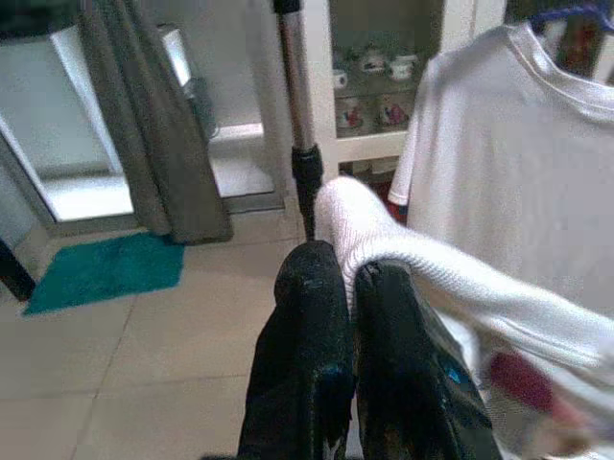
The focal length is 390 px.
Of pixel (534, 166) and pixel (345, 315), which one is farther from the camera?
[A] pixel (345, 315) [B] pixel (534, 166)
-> B
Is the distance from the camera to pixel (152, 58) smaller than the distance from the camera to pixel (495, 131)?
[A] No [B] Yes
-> A
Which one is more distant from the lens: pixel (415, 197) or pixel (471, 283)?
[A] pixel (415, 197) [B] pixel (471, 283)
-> A
